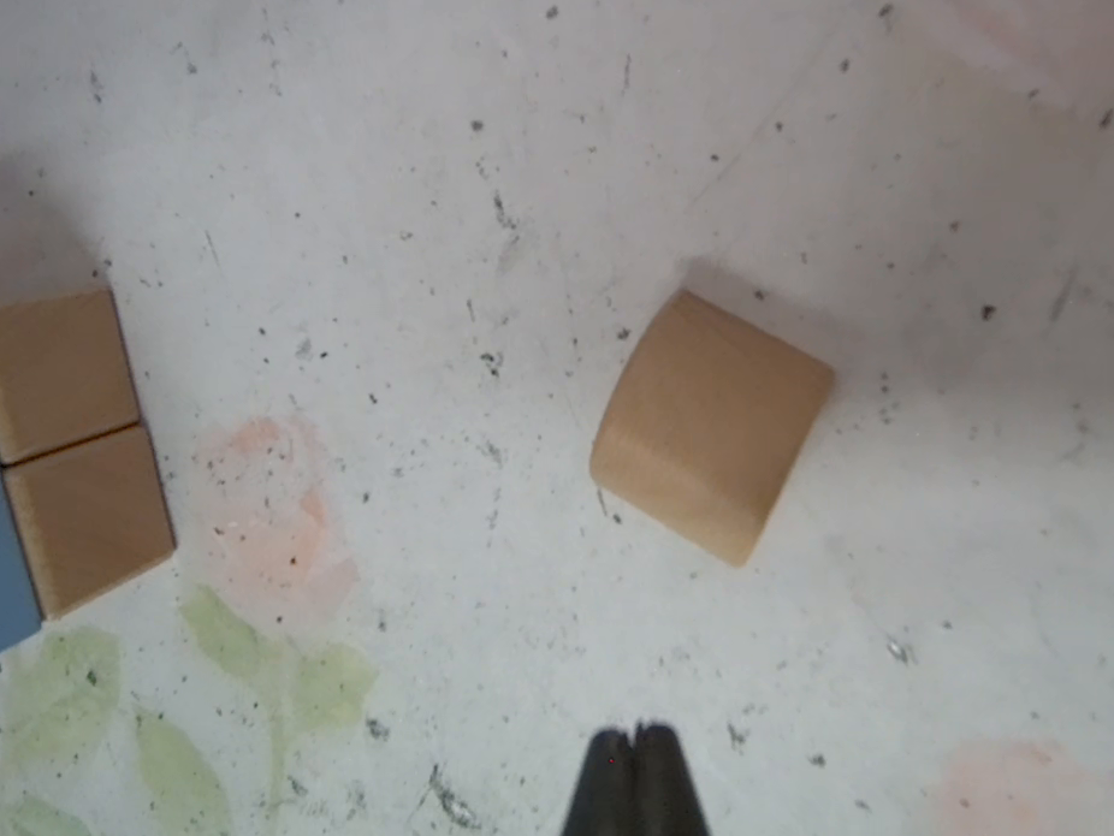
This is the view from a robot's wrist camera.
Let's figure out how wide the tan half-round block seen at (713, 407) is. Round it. 0.03m or so.
